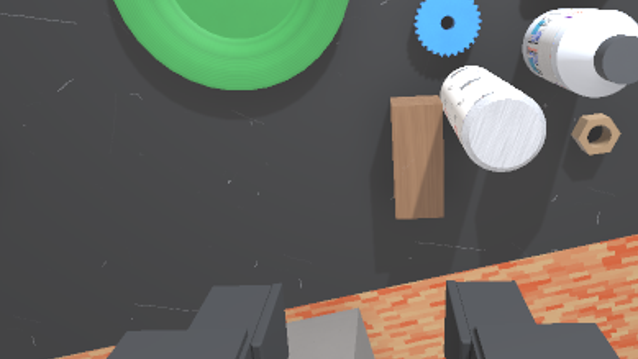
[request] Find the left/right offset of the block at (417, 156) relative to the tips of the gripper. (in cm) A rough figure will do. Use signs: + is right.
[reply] +4
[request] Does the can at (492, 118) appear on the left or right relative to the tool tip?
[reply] right
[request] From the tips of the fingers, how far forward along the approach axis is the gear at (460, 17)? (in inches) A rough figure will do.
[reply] 12
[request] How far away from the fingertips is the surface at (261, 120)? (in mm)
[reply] 335
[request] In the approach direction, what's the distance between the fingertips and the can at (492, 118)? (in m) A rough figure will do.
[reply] 0.18
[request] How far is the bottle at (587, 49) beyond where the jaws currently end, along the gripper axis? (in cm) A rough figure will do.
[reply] 21
